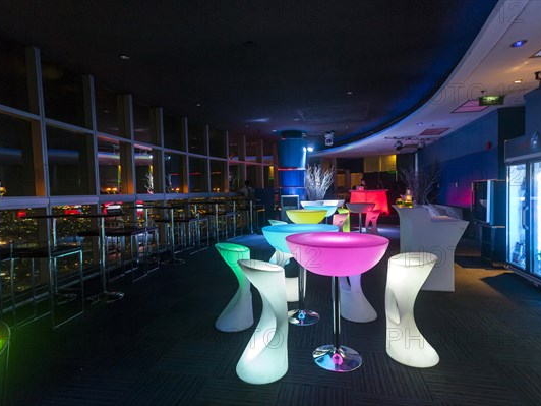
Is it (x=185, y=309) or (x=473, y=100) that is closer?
(x=185, y=309)

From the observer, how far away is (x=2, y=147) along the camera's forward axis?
13.7 feet

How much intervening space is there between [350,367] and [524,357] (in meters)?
1.21

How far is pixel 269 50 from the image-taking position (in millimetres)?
3741

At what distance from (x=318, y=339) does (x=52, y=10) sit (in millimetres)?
3675

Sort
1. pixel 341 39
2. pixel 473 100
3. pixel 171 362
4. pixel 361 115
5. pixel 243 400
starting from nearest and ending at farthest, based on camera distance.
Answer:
pixel 243 400, pixel 171 362, pixel 341 39, pixel 473 100, pixel 361 115

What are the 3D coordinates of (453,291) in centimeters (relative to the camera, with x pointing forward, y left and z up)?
(347, -204, -99)

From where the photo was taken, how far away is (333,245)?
1.88m

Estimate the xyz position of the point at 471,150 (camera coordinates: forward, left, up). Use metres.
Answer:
(7.16, -4.64, 1.22)

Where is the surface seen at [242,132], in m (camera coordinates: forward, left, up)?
(9.33, 0.81, 2.06)

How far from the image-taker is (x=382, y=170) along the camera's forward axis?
1578 centimetres

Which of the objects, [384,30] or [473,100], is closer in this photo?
[384,30]

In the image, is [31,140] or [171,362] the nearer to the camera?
[171,362]

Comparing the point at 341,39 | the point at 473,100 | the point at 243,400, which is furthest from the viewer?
the point at 473,100

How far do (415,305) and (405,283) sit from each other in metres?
1.13

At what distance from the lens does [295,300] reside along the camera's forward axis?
3334 millimetres

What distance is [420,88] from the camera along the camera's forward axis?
540 cm

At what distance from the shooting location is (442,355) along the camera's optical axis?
218 centimetres

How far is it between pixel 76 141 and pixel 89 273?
76.9 inches

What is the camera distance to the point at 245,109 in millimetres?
6495

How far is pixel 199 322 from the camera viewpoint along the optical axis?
9.41 feet

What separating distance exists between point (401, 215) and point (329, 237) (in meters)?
1.97

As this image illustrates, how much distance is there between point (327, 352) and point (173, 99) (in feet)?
16.7
